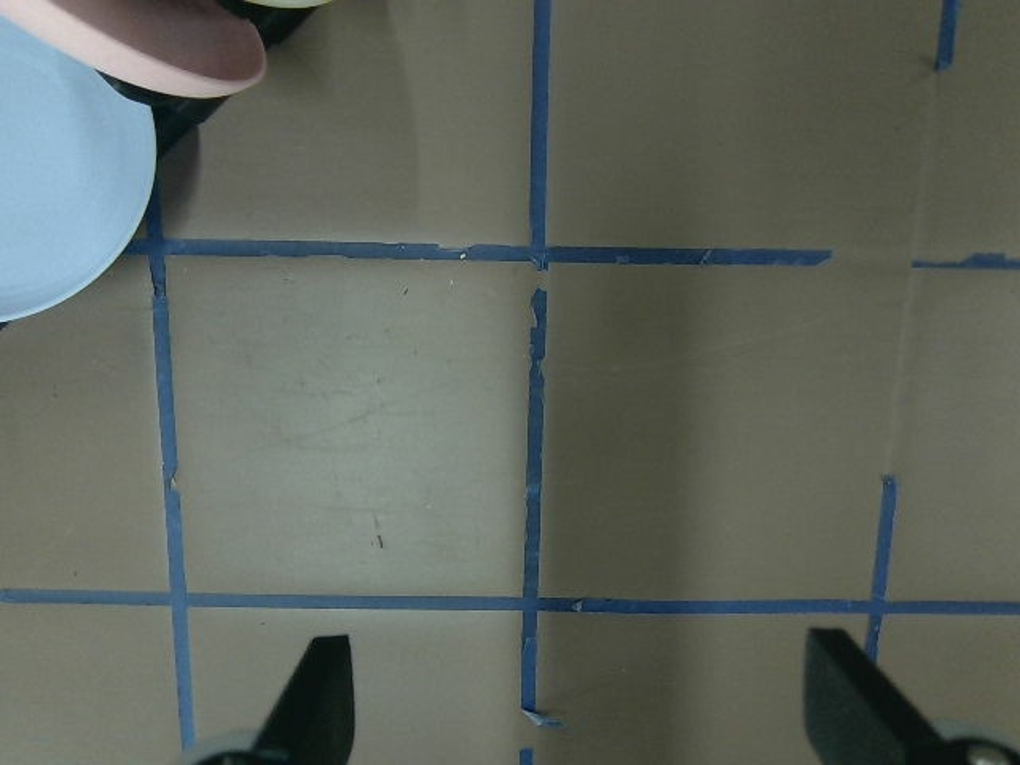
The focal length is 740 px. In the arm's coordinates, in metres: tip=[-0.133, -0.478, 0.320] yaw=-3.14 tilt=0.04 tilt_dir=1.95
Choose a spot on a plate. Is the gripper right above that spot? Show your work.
Plate: at (75, 142)
Going straight down, the gripper lands at: (528, 396)
Gap right in the picture: about -0.263 m
Gap up in the picture: about 0.162 m
Picture right, in the arm's axes = (cos(yaw), sin(yaw)) = (cos(-3.14), sin(-3.14)) = (-1.000, -0.002)
Picture up, in the arm's axes = (-sin(yaw), cos(yaw)) = (0.002, -1.000)
Move = gap right * picture right + gap up * picture up = -0.263 * (-1.000, -0.002) + 0.162 * (0.002, -1.000) = (0.263, -0.161) m
Goal = tip + move = (-0.133, -0.478) + (0.263, -0.161) = (0.130, -0.639) m
Length of the move = sqrt(0.263^2 + (-0.161)^2) = 0.308 m
Lined up (within 0.02 m)? 0.308 >= 0.02, so no
